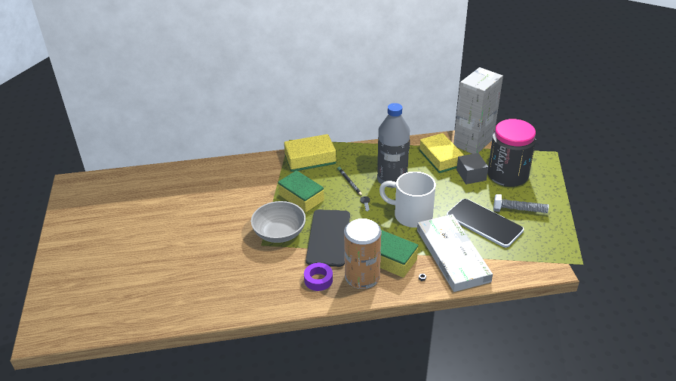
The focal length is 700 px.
Camera-to-box at <477, 109> range?
a) 1.53 m
b) 0.81 m
=> a
Camera-to-sponge at <440, 152> range?
a) 0.82 m
b) 0.43 m
c) 1.56 m
d) 0.22 m
=> c
Camera-to-bowl at <278, 221> range?
a) 1.44 m
b) 2.81 m
c) 5.51 m
=> a
Camera-to-spot at pixel <287, 329> range?
a) 4.40 m
b) 2.35 m
c) 1.26 m
=> c
